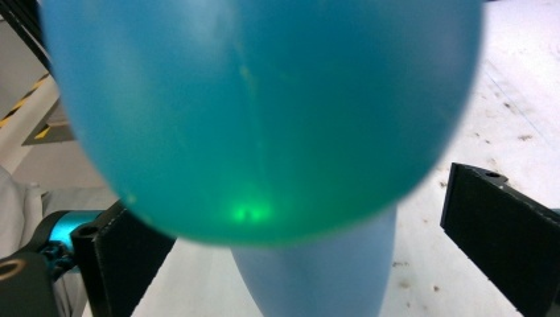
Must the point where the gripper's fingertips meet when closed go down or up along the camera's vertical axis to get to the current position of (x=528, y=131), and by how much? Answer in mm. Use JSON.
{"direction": "up", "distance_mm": 25}

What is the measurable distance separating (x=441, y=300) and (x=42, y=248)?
16.2cm

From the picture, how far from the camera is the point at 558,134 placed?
18.8 centimetres

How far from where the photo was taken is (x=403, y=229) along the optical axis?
0.547ft

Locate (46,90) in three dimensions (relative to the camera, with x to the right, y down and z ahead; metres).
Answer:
(-1.532, -0.446, 1.875)

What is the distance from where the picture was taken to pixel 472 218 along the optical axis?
0.084m

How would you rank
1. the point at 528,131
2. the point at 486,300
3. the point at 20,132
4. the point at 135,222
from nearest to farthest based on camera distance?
the point at 135,222, the point at 486,300, the point at 528,131, the point at 20,132

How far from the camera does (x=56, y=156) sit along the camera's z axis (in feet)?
4.633

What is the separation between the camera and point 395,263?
0.155 metres

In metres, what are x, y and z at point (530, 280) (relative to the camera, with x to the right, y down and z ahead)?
(0.058, 0.028, 0.066)

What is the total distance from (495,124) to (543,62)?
0.086m

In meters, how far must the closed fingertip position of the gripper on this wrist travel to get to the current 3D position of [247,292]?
0.087

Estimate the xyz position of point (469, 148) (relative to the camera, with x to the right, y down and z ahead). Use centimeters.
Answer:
(12.8, -0.6, 19.2)

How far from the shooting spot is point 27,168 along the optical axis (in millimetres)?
1390

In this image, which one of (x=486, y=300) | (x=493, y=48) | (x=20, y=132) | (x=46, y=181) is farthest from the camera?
(x=20, y=132)

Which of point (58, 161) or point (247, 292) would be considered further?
point (58, 161)

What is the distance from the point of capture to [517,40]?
25.3 centimetres

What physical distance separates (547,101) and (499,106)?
3.1cm

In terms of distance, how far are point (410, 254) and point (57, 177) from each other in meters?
1.594

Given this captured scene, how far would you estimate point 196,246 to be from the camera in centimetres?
18.3

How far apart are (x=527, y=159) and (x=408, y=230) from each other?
0.093m

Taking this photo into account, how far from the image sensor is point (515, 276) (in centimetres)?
7.0

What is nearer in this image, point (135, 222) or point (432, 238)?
point (135, 222)

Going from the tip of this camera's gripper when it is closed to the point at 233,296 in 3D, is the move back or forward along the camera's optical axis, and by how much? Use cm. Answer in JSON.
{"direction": "forward", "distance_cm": 4.7}

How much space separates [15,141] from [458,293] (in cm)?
195.2

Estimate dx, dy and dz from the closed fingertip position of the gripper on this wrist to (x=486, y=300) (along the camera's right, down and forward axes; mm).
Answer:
(91, 62, 26)

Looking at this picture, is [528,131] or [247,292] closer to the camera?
[247,292]
